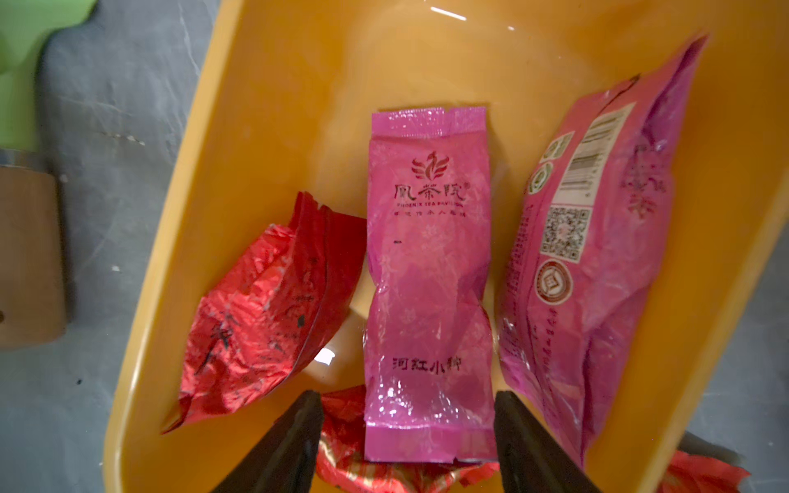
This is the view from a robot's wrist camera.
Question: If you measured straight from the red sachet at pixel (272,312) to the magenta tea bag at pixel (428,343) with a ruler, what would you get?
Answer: 56 mm

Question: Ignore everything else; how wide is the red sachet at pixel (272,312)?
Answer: 44 mm

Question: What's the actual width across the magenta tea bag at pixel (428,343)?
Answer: 42 mm

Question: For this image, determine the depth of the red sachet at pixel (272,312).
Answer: 95 mm

